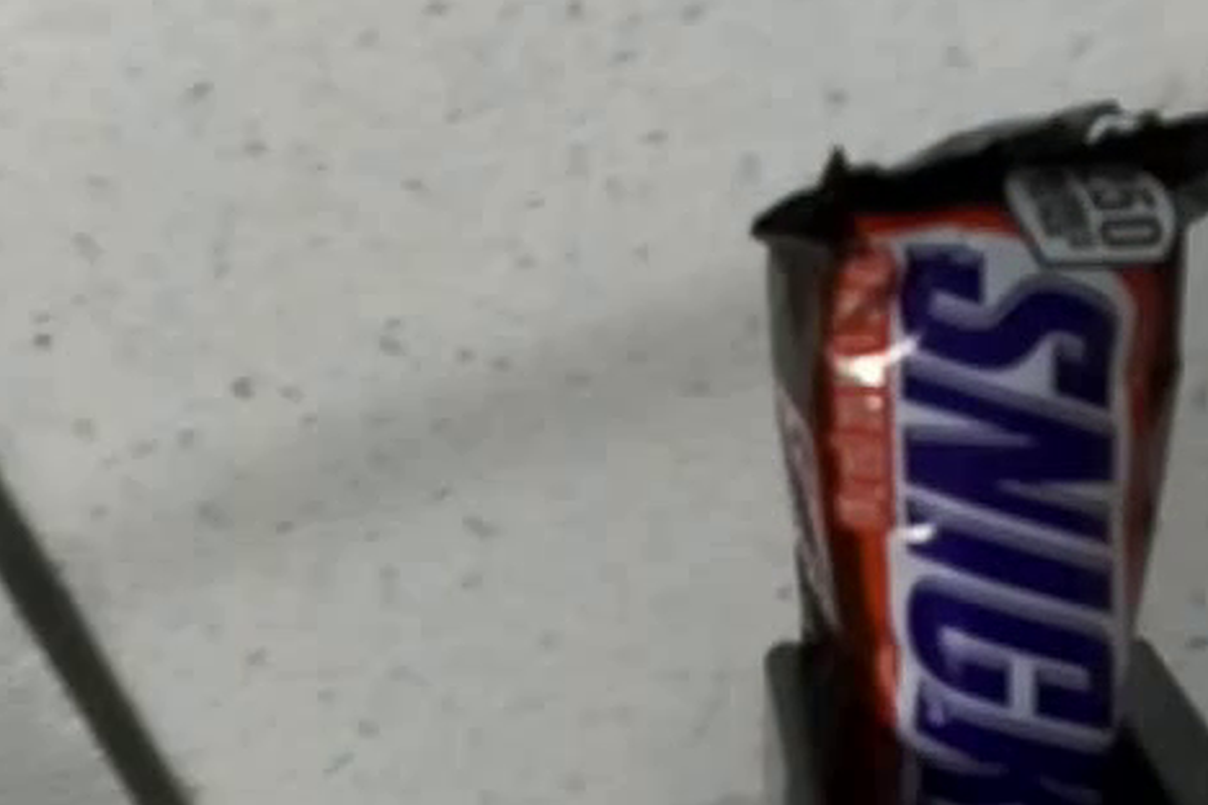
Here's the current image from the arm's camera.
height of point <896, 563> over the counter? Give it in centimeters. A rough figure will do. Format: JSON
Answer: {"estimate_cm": 12}
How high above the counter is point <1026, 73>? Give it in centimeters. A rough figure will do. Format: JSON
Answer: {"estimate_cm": 0}
